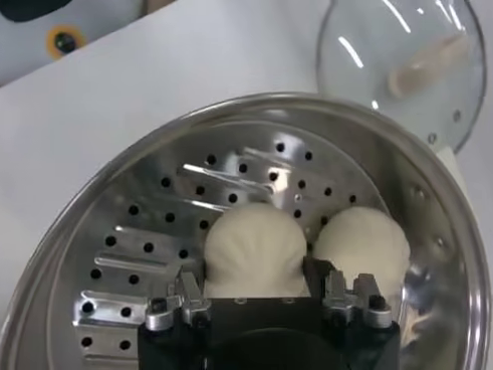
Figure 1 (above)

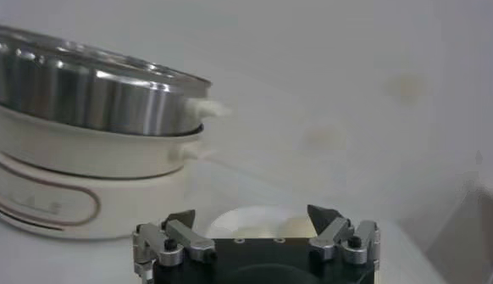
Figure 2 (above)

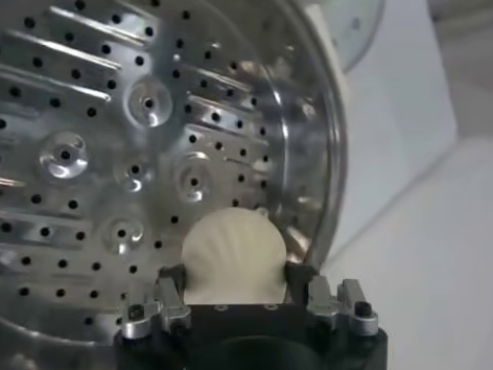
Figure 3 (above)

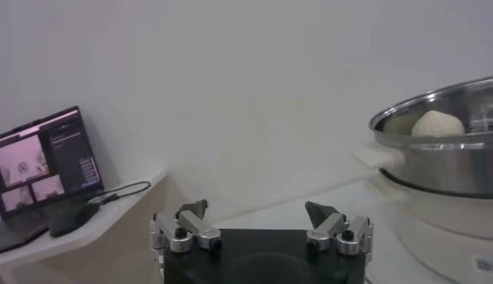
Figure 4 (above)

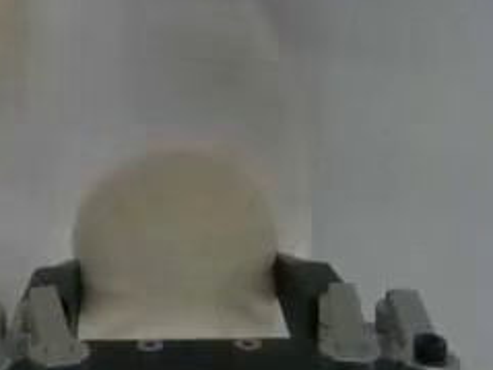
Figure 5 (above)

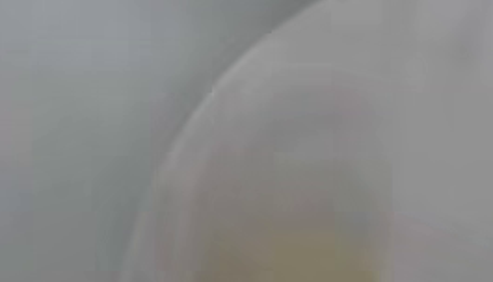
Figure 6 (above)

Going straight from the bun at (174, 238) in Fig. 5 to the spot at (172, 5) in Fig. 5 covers four inches.
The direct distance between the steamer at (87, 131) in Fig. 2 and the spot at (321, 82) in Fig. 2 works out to twenty-one inches.
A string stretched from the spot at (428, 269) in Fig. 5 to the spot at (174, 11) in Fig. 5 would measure seven inches.
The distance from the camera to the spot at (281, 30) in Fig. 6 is nine inches.
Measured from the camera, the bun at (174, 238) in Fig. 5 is nine inches away.
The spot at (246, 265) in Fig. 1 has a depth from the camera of eight inches.
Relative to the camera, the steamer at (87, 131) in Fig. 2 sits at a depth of eleven inches.
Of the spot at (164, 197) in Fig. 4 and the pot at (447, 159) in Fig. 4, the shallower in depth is the pot at (447, 159) in Fig. 4.
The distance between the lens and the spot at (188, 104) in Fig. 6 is ten inches.
